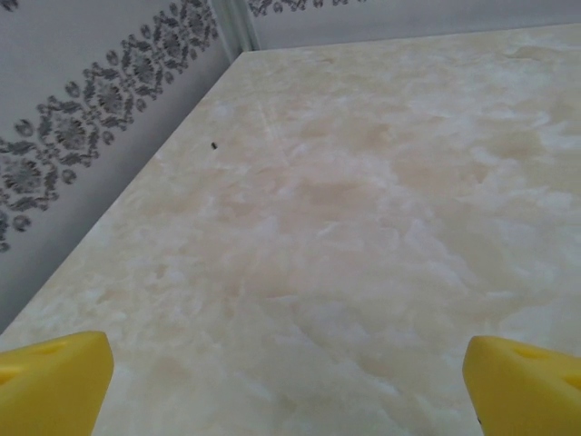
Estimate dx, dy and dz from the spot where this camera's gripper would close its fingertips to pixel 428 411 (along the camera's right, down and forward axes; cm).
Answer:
(7.1, 6.1, 8.3)

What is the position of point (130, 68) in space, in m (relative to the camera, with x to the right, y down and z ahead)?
(-0.167, -0.165, 0.384)

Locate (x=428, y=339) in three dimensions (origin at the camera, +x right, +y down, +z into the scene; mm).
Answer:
(80, 66, 199)

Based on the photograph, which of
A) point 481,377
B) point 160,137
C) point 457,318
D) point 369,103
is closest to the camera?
point 481,377

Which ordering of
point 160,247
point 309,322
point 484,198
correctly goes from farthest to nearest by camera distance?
point 160,247 → point 484,198 → point 309,322

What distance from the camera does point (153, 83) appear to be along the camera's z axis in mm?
414

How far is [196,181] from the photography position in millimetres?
351

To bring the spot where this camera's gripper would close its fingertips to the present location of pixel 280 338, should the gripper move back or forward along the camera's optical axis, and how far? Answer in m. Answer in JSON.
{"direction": "forward", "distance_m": 0.129}

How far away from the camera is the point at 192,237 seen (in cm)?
30.0

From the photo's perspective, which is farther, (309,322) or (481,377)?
(309,322)

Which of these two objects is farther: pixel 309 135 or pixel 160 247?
pixel 309 135

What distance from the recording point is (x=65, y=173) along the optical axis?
340 mm

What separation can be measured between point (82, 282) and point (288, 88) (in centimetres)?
29.9

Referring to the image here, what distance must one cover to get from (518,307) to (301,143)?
0.735 ft

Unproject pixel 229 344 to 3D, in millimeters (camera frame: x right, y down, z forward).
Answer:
(-36, 79, 228)

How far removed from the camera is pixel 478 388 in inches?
3.44

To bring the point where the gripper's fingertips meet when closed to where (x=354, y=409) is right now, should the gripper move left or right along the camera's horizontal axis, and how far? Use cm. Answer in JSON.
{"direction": "right", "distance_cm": 3.6}

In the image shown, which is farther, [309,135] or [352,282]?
[309,135]

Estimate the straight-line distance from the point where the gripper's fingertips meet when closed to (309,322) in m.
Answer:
0.13

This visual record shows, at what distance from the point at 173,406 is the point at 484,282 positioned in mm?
200

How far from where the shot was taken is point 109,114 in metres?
0.37

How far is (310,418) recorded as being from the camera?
0.618ft

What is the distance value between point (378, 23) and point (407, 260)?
1.191ft

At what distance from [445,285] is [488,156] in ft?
0.40

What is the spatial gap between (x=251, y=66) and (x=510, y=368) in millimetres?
485

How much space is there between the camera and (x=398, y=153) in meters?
0.30

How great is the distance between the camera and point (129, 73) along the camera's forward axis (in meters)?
0.38
